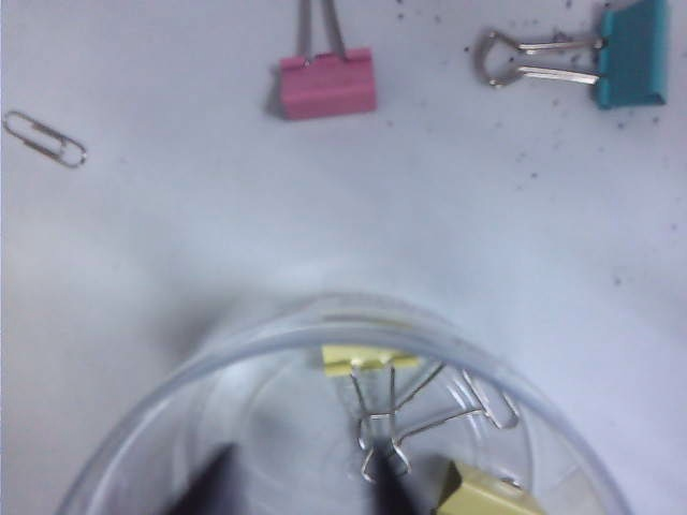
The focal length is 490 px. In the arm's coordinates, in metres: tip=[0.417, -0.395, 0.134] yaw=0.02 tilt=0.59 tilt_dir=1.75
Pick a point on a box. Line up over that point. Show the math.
Box: pixel (269, 355)
Where the gripper would land: (335, 405)
Error right in the image ≈ -0.019 m
Error up in the image ≈ 0.013 m
Image right, in the arm's axes = (cos(yaw), sin(yaw)) = (cos(0.02), sin(0.02)) = (1.000, 0.020)
Image up, in the arm's axes = (-sin(yaw), cos(yaw)) = (-0.020, 1.000)
Move = error right × image right + error up × image up = -0.019 × (1.000, 0.020) + 0.013 × (-0.020, 1.000) = (-0.019, 0.013) m
New position = tip + move = (0.417, -0.395) + (-0.019, 0.013) = (0.398, -0.382) m
Length of the move = √((-0.019)² + 0.013²) = 0.023 m
Lined up to begin with (within 0.02 m)? 0.023 ≥ 0.02, so no
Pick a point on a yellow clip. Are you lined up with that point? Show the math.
Yellow clip: pixel (368, 362)
Where the gripper would land: (335, 405)
Error right in the image ≈ 0.009 m
Error up in the image ≈ 0.014 m
Image right, in the arm's axes = (cos(yaw), sin(yaw)) = (cos(0.02), sin(0.02)) = (1.000, 0.020)
Image up, in the arm's axes = (-sin(yaw), cos(yaw)) = (-0.020, 1.000)
Move = error right × image right + error up × image up = 0.009 × (1.000, 0.020) + 0.014 × (-0.020, 1.000) = (0.009, 0.014) m
New position = tip + move = (0.417, -0.395) + (0.009, 0.014) = (0.426, -0.381) m
Length of the move = √(0.009² + 0.014²) = 0.017 m
Lined up (within 0.02 m)? 0.017 < 0.02, so yes
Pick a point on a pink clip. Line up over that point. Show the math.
Pink clip: pixel (326, 87)
Where the gripper would land: (335, 405)
Error right in the image ≈ -0.003 m
Error up in the image ≈ 0.086 m
Image right, in the arm's axes = (cos(yaw), sin(yaw)) = (cos(0.02), sin(0.02)) = (1.000, 0.020)
Image up, in the arm's axes = (-sin(yaw), cos(yaw)) = (-0.020, 1.000)
Move = error right × image right + error up × image up = -0.003 × (1.000, 0.020) + 0.086 × (-0.020, 1.000) = (-0.005, 0.086) m
New position = tip + move = (0.417, -0.395) + (-0.005, 0.086) = (0.412, -0.309) m
Length of the move = √((-0.005)² + 0.086²) = 0.086 m
Lined up to begin with (within 0.02 m)? 0.086 ≥ 0.02, so no
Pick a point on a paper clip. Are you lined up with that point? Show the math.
Paper clip: pixel (45, 140)
Where the gripper would land: (335, 405)
Error right in the image ≈ -0.087 m
Error up in the image ≈ 0.075 m
Image right, in the arm's axes = (cos(yaw), sin(yaw)) = (cos(0.02), sin(0.02)) = (1.000, 0.020)
Image up, in the arm's axes = (-sin(yaw), cos(yaw)) = (-0.020, 1.000)
Move = error right × image right + error up × image up = -0.087 × (1.000, 0.020) + 0.075 × (-0.020, 1.000) = (-0.088, 0.073) m
New position = tip + move = (0.417, -0.395) + (-0.088, 0.073) = (0.329, -0.322) m
Length of the move = √((-0.088)² + 0.073²) = 0.114 m
Lined up (within 0.02 m)? 0.114 ≥ 0.02, so no
